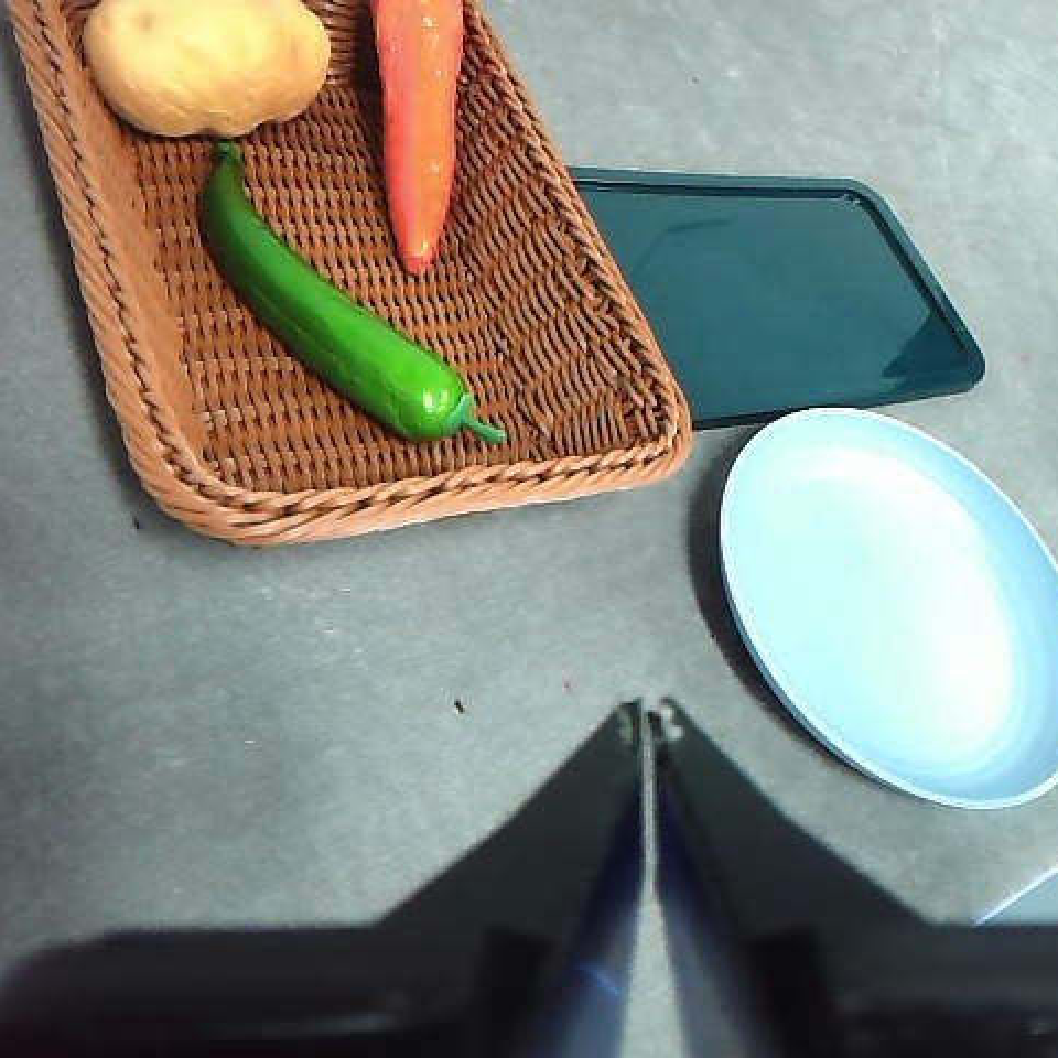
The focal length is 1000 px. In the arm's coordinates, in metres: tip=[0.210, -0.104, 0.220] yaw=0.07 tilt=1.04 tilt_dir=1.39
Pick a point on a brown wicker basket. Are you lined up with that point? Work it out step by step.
Brown wicker basket: pixel (168, 441)
Going straight down, the gripper lands at: (359, 1027)
Offset right in the picture ≈ -0.090 m
Offset up in the picture ≈ 0.134 m
Picture right, in the arm's axes = (cos(yaw), sin(yaw)) = (cos(0.07), sin(0.07)) = (0.998, 0.070)
Picture up, in the arm's axes = (-sin(yaw), cos(yaw)) = (-0.070, 0.998)
Move = offset right · picture right + offset up · picture up = -0.090 · (0.998, 0.070) + 0.134 · (-0.070, 0.998) = (-0.099, 0.127) m
New position = tip + move = (0.210, -0.104) + (-0.099, 0.127) = (0.111, 0.023) m
Distance to move = √((-0.099)² + 0.127²) = 0.161 m
Lined up (within 0.02 m)? 0.161 ≥ 0.02, so no
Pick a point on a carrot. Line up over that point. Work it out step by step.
Carrot: pixel (422, 124)
Going straight down, the gripper lands at: (359, 1027)
Offset right in the picture ≈ -0.043 m (measured in the arm's xy plane; from this camera angle, the point appears right of the landing spot)
Offset up in the picture ≈ 0.337 m
Picture right, in the arm's axes = (cos(yaw), sin(yaw)) = (cos(0.07), sin(0.07)) = (0.998, 0.070)
Picture up, in the arm's axes = (-sin(yaw), cos(yaw)) = (-0.070, 0.998)
Move = offset right · picture right + offset up · picture up = -0.043 · (0.998, 0.070) + 0.337 · (-0.070, 0.998) = (-0.067, 0.333) m
New position = tip + move = (0.210, -0.104) + (-0.067, 0.333) = (0.143, 0.229) m
Distance to move = √((-0.067)² + 0.333²) = 0.340 m
Lined up before moving (within 0.02 m)? 0.340 ≥ 0.02, so no
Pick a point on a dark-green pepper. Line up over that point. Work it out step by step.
Dark-green pepper: pixel (327, 329)
Going straight down, the gripper lands at: (359, 1027)
Offset right in the picture ≈ -0.058 m
Offset up in the picture ≈ 0.219 m
Picture right, in the arm's axes = (cos(yaw), sin(yaw)) = (cos(0.07), sin(0.07)) = (0.998, 0.070)
Picture up, in the arm's axes = (-sin(yaw), cos(yaw)) = (-0.070, 0.998)
Move = offset right · picture right + offset up · picture up = -0.058 · (0.998, 0.070) + 0.219 · (-0.070, 0.998) = (-0.073, 0.215) m
New position = tip + move = (0.210, -0.104) + (-0.073, 0.215) = (0.137, 0.111) m
Distance to move = √((-0.073)² + 0.215²) = 0.227 m
Lined up before moving (within 0.02 m)? 0.227 ≥ 0.02, so no
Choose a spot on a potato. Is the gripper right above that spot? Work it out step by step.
Potato: pixel (206, 58)
Going straight down, the gripper lands at: (359, 1027)
Offset right in the picture ≈ -0.125 m
Offset up in the picture ≈ 0.317 m
Picture right, in the arm's axes = (cos(yaw), sin(yaw)) = (cos(0.07), sin(0.07)) = (0.998, 0.070)
Picture up, in the arm's axes = (-sin(yaw), cos(yaw)) = (-0.070, 0.998)
Move = offset right · picture right + offset up · picture up = -0.125 · (0.998, 0.070) + 0.317 · (-0.070, 0.998) = (-0.147, 0.308) m
New position = tip + move = (0.210, -0.104) + (-0.147, 0.308) = (0.063, 0.204) m
Distance to move = √((-0.147)² + 0.308²) = 0.341 m
Lined up (within 0.02 m)? 0.341 ≥ 0.02, so no
